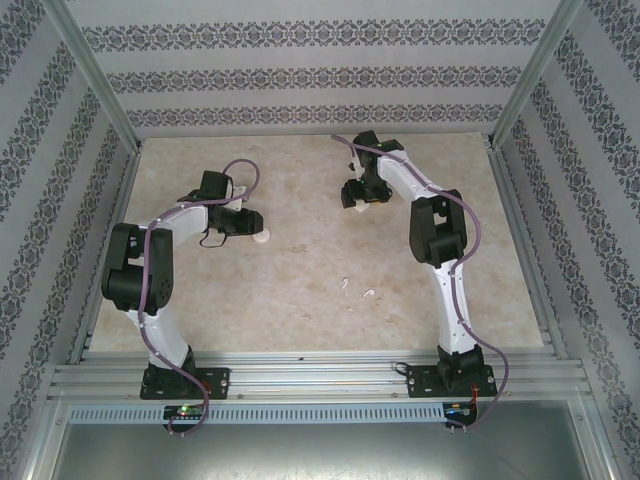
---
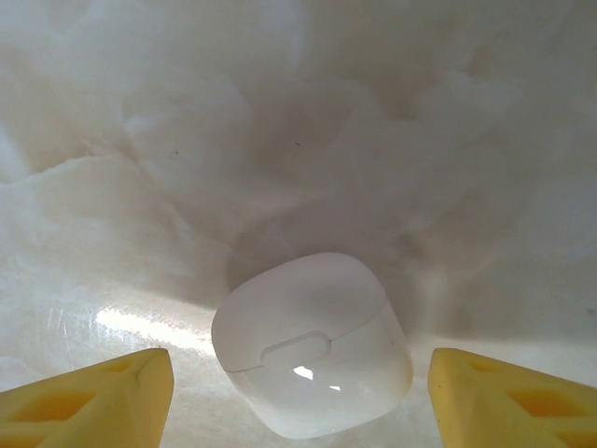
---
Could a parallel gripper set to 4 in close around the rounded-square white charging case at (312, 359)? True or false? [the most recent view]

true

